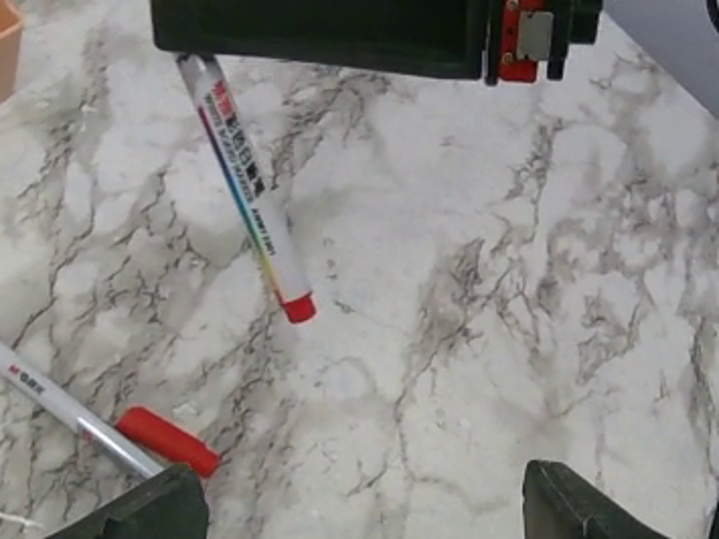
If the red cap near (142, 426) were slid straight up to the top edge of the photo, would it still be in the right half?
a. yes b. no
b
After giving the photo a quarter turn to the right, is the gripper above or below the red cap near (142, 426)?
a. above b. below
b
